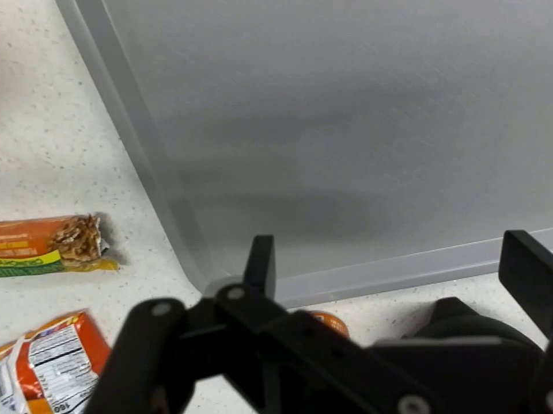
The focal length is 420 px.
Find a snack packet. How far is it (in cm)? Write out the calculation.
Pixel: (37, 246)
Edges: (25, 220), (28, 274)
Apparent size = √((28 − 25)² + (274 − 220)²) = 54 px
Actual size ≈ 4.1 cm
Depth = focal length × actual size ÷ apparent size = 420 × 4.1 ÷ 54 = 31.9 cm
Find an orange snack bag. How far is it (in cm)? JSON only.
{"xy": [40, 371], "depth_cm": 35.7}
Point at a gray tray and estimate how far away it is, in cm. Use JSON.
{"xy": [378, 130], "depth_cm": 28.8}
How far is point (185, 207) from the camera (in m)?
0.316
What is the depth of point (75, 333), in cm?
35.9
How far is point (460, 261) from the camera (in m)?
0.327
